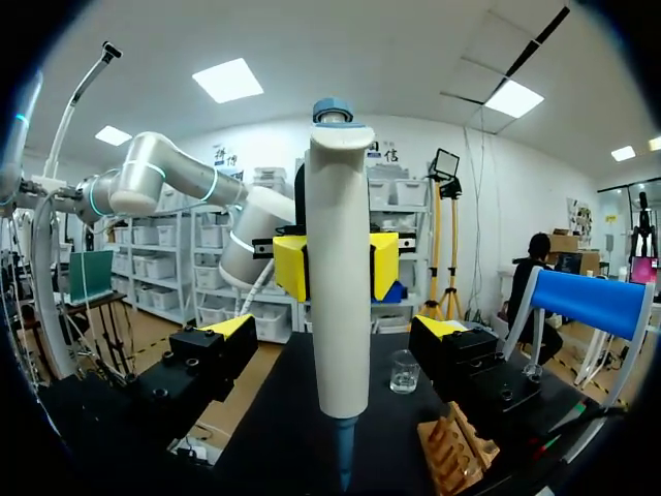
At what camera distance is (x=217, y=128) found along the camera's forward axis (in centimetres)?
248.8

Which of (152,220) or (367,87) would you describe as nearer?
(367,87)

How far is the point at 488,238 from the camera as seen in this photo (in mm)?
2250

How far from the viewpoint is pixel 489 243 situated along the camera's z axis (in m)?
2.25

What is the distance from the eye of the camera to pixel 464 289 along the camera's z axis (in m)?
2.26

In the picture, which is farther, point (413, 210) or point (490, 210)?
point (490, 210)

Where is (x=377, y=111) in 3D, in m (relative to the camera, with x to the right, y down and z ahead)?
(0.511, -1.585, 2.262)

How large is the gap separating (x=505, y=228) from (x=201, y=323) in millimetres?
3868

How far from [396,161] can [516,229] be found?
195.3 cm

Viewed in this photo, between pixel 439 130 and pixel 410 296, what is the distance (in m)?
2.06

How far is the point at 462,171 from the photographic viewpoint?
2.27 m

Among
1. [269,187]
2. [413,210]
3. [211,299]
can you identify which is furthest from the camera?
[211,299]

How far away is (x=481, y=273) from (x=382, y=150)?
193.0 cm

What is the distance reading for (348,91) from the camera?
6.272 ft

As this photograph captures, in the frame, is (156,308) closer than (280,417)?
No

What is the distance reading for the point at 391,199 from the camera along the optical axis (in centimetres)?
189.3

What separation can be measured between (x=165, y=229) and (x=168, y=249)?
236 mm

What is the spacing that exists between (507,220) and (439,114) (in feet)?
5.39

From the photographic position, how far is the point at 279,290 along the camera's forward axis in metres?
1.96

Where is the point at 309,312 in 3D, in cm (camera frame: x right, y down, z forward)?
(-25.2, 68.3, 204.2)

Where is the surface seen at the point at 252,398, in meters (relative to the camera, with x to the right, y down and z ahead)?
(-0.552, 1.041, 1.104)

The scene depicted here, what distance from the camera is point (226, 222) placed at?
239.1cm

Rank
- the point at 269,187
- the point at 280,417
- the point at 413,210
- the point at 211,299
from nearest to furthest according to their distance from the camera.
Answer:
the point at 280,417
the point at 413,210
the point at 269,187
the point at 211,299
